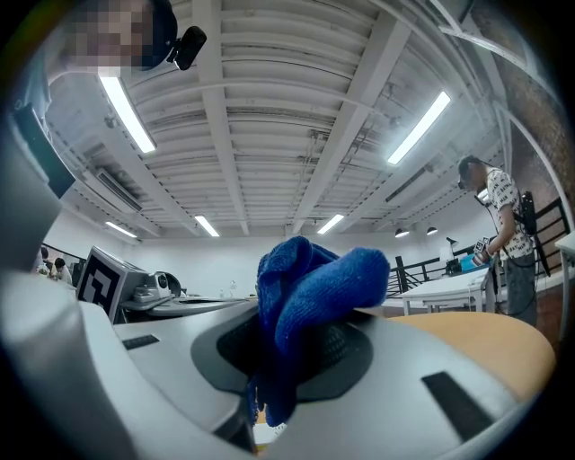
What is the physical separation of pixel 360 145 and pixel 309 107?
3.437ft

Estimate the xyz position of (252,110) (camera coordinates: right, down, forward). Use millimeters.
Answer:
(-406, -1402, 1275)

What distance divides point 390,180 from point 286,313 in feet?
11.06

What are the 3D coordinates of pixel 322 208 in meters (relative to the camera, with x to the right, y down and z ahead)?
(0.958, -0.539, 3.569)

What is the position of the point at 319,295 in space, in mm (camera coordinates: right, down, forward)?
(17, 35, 66)

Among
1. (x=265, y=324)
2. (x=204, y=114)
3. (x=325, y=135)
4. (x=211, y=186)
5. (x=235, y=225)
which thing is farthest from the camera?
(x=235, y=225)

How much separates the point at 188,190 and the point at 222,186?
777mm

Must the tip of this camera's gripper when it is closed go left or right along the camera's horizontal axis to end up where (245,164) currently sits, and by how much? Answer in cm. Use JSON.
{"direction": "left", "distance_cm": 66.0}

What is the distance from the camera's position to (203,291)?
3119 mm

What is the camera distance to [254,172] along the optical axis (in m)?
2.24

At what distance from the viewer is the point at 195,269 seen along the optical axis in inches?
129.11

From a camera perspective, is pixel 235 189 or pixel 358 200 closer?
pixel 235 189

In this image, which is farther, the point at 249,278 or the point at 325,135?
the point at 249,278

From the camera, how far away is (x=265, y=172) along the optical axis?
2.25 meters

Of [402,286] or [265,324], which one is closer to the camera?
[265,324]

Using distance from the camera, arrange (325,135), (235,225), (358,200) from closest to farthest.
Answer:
(325,135), (358,200), (235,225)

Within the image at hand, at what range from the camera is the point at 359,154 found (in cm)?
197.8

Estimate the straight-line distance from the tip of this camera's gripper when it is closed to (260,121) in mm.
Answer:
1952

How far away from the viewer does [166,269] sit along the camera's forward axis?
10.201ft

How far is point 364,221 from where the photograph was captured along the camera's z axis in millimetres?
4175

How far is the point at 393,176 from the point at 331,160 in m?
1.69

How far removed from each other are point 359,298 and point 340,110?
2.07m

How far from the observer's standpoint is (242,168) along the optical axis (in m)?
2.12

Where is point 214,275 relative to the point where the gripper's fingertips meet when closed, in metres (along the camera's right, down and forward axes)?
(-1.946, 1.207, 3.217)

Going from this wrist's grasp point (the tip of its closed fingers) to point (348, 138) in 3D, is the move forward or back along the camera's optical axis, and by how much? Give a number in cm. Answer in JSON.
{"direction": "forward", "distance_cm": 130.8}

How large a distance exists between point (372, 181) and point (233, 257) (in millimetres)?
3960

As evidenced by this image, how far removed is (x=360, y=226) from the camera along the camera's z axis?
4.34 m
